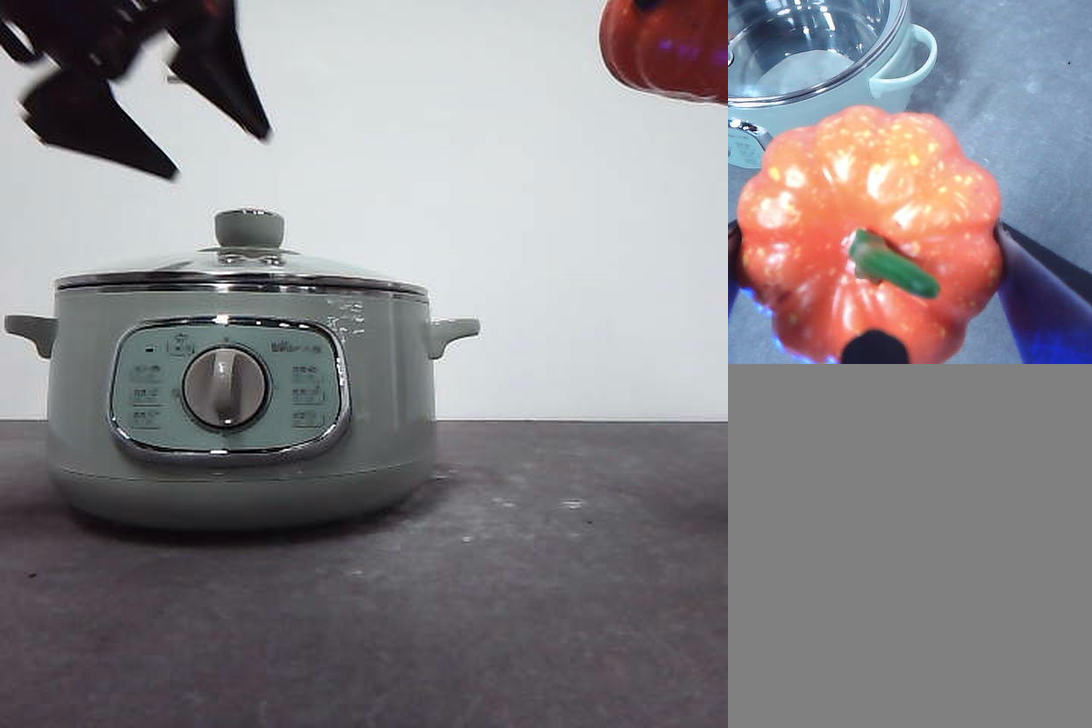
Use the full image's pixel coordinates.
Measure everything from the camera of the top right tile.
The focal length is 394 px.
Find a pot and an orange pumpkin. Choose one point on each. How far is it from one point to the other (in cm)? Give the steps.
Pot: pixel (801, 92), depth ≈ 30.1 cm
Orange pumpkin: pixel (870, 233), depth ≈ 9.8 cm
Gap in the image plane ≈ 8.4 cm
Depth gap = 30.1 - 9.8 = 20.3 cm
Distance = √(gap in the image plane² + depth gap²) = √(8.4² + 20.3²) = 22.0 cm
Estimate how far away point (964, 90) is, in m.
0.46
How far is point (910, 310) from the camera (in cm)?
8.4
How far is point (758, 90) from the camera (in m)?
0.47
